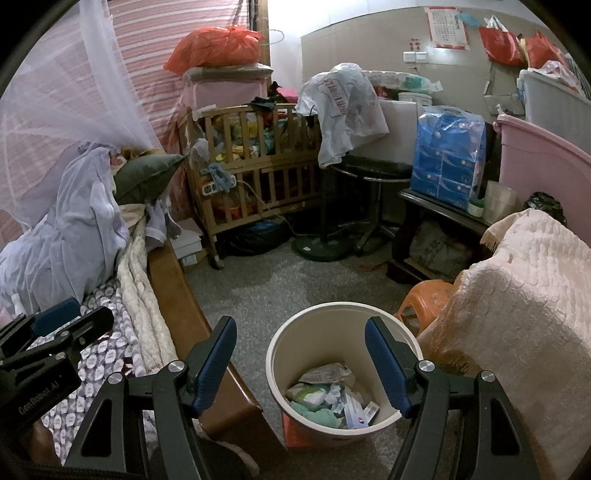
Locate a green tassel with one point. The camera can't see the green tassel from here.
Is there an orange stool in this image? Yes or no? yes
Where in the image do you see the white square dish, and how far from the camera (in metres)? I don't see a white square dish.
What's the straight distance from the point at [214, 221] over to the point at [260, 145]? Reply in plain English. The 3D distance between the point at [214, 221] and the point at [260, 145] comes to 0.456 metres.
Identify the one closer to the camera: the cream waste bin at [341, 334] or the point at [363, 237]. Reply in plain English. Of the point at [363, 237] and the cream waste bin at [341, 334], the one nearer the lens is the cream waste bin at [341, 334].
Measure the straight-line distance from the point at [375, 95] to the point at [255, 307]. Reply in plain English. The straight-line distance between the point at [375, 95] and the point at [255, 307] is 1.105 metres.
